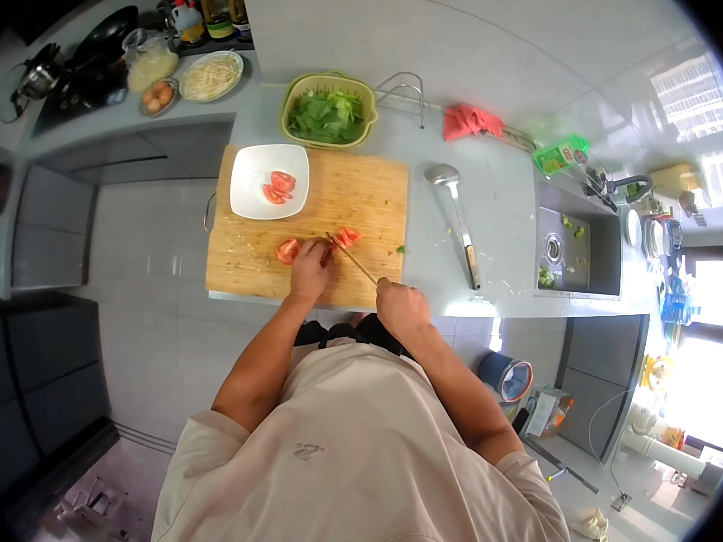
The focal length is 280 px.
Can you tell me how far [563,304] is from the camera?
739 mm

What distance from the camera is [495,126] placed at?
653mm

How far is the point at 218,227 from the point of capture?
570 millimetres

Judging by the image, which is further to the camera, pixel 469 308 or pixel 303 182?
pixel 469 308

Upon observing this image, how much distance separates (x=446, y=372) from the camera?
0.407 metres

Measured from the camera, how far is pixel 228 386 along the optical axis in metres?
0.331

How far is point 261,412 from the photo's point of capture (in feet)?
1.123

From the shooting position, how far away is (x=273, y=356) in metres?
0.398

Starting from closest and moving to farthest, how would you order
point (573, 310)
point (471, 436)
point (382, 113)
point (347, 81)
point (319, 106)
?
point (471, 436)
point (319, 106)
point (347, 81)
point (382, 113)
point (573, 310)

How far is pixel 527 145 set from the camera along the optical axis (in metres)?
0.695

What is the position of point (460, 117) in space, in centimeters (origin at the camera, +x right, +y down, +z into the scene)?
(27.7, -42.4, 64.9)

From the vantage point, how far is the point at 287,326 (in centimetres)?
46.5

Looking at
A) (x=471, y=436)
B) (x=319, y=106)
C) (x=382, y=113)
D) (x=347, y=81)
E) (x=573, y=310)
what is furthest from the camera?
(x=573, y=310)

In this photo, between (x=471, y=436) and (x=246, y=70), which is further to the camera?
(x=246, y=70)

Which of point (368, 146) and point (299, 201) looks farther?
point (368, 146)

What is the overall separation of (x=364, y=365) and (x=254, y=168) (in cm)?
45.4

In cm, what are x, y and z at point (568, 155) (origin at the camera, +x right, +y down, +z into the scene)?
(60.6, -33.7, 59.0)

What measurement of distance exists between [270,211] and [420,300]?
1.157ft

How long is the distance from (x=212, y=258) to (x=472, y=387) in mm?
590

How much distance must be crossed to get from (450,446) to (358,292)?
40.3 cm

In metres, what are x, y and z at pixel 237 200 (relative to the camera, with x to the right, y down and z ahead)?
(-0.259, -0.149, 0.526)

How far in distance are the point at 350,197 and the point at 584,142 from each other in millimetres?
720

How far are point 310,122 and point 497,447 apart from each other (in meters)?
0.708
